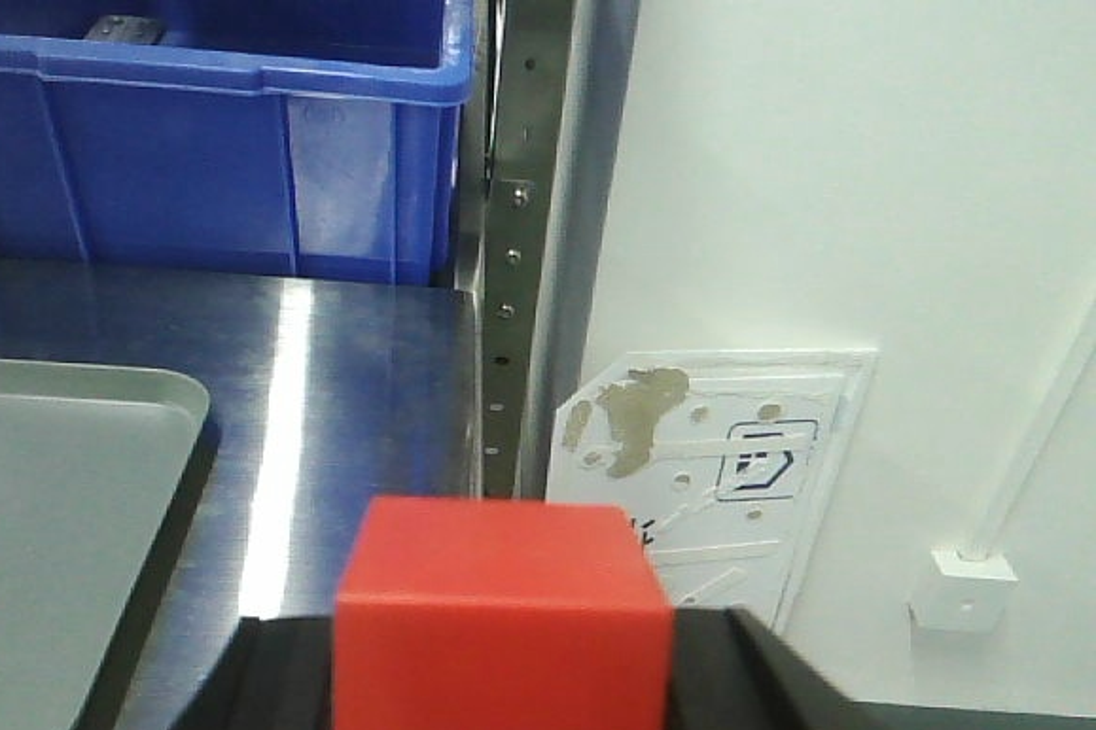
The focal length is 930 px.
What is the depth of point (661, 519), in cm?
97.4
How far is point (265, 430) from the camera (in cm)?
46.1
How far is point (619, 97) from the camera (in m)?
0.74
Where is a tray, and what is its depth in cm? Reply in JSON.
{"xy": [33, 473], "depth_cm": 41.3}
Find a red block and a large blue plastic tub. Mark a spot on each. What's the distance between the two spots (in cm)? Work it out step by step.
Red block: pixel (504, 625), depth ~ 8.8 cm
Large blue plastic tub: pixel (277, 140), depth ~ 53.8 cm
Offset across the image ~ 22.1 cm
Depth offset = 53.8 - 8.8 = 45.0 cm
Straight-line distance = sqrt(offset across the image**2 + depth offset**2) = sqrt(22.1**2 + 45.0**2) = 50.1 cm
